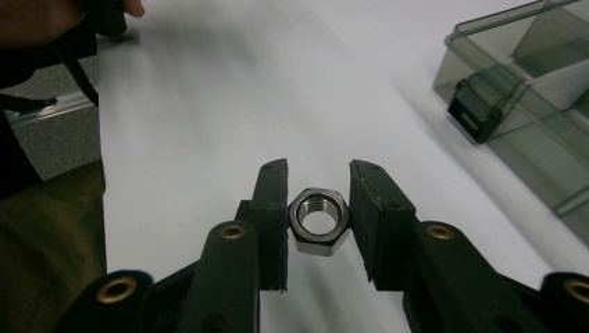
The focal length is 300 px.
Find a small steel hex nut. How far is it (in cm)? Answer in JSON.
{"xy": [316, 199], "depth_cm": 9.5}
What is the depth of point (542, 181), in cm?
14.1
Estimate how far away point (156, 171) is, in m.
0.165
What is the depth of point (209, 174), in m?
0.163
